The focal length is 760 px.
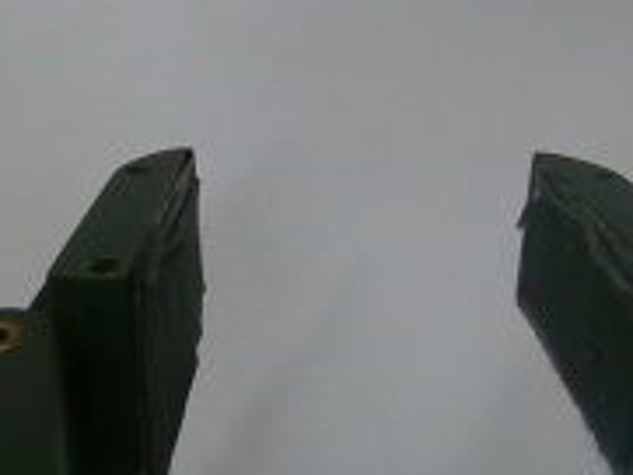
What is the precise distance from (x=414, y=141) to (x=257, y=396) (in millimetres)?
81

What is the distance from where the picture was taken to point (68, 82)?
7.68 inches

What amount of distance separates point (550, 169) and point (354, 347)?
8.5 cm

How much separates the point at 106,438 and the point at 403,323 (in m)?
0.109

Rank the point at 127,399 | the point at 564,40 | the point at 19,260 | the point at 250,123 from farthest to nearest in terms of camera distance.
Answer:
the point at 564,40 → the point at 250,123 → the point at 19,260 → the point at 127,399

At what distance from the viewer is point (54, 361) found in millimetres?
74

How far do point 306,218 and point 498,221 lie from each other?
5.1cm

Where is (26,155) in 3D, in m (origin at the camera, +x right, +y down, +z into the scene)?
(-0.071, -0.020, 0.185)

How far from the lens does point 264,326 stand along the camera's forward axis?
0.177 meters

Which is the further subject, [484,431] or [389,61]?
[389,61]

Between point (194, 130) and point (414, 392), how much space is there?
3.37 inches

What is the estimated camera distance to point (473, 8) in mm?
229

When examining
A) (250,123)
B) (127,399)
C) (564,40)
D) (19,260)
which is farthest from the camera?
(564,40)

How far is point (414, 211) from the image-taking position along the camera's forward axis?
19.6 cm

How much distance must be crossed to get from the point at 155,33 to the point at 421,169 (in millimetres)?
81

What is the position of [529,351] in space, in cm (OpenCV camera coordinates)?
(5.2, 2.8, 18.5)

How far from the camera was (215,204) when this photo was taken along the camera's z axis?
0.188 meters

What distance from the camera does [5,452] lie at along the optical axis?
0.062 meters

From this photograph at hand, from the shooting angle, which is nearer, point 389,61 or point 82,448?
point 82,448

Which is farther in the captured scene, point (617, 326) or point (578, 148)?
point (578, 148)

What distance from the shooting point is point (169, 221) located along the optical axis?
96 mm

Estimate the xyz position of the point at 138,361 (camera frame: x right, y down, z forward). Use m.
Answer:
(-0.019, 0.013, 0.081)

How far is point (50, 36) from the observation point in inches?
7.87
